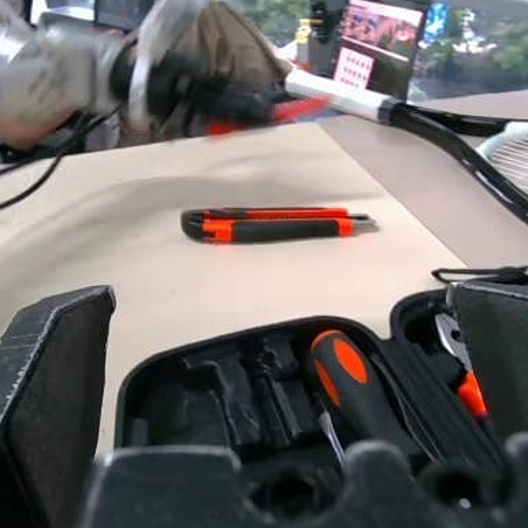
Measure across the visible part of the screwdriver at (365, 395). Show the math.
Real size: about 2.6 cm
Endpoints: (334, 413), (382, 386)
Size in pixels = sqrt((382 - 334)^2 + (413 - 386)^2) = 55 px
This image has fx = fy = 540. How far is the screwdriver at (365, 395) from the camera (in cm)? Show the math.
Depth = focal length * real size / size in pixels = 540 * 2.6 / 55 = 25.5 cm
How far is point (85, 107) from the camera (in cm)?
43.6
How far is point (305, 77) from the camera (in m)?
0.681
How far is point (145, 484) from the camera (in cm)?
4.7
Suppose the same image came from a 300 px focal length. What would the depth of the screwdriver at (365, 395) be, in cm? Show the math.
Depth = focal length * real size / size in pixels = 300 * 2.6 / 55 = 14.2 cm
